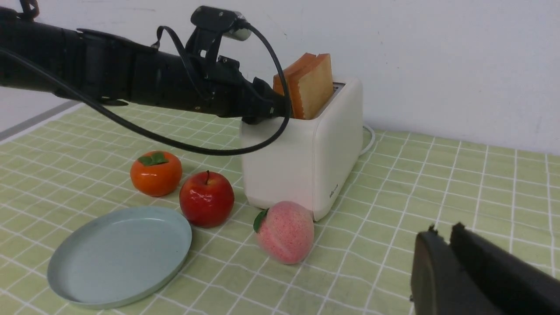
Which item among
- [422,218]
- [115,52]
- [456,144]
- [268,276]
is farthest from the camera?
[456,144]

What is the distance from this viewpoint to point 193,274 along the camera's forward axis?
53.2 cm

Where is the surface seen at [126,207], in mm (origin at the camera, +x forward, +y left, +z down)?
(679, 277, 72)

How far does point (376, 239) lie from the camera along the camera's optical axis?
1.844ft

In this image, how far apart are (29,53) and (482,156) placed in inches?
27.45

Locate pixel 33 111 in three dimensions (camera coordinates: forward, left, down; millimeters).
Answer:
(1110, 710, -148)

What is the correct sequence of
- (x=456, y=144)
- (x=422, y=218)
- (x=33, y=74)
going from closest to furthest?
(x=33, y=74), (x=422, y=218), (x=456, y=144)

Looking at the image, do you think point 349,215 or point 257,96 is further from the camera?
point 349,215

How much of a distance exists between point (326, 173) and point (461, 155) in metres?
0.321

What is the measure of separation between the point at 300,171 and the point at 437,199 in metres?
0.241

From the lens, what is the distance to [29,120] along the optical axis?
3.500 feet

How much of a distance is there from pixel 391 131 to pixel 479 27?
0.252 meters

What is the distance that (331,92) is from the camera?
1.992 ft

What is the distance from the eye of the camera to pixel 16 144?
0.930m

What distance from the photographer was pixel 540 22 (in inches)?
25.51

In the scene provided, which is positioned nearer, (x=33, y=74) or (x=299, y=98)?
(x=33, y=74)

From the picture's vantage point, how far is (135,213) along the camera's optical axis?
24.94 inches

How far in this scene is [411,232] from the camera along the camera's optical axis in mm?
569

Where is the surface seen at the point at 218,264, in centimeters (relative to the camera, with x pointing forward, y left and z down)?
(54.3, 9.6, 13.7)

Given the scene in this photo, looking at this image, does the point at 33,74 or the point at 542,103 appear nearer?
the point at 33,74

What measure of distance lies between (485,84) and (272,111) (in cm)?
45.5

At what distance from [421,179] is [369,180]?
87 millimetres

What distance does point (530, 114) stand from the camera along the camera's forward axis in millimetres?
722
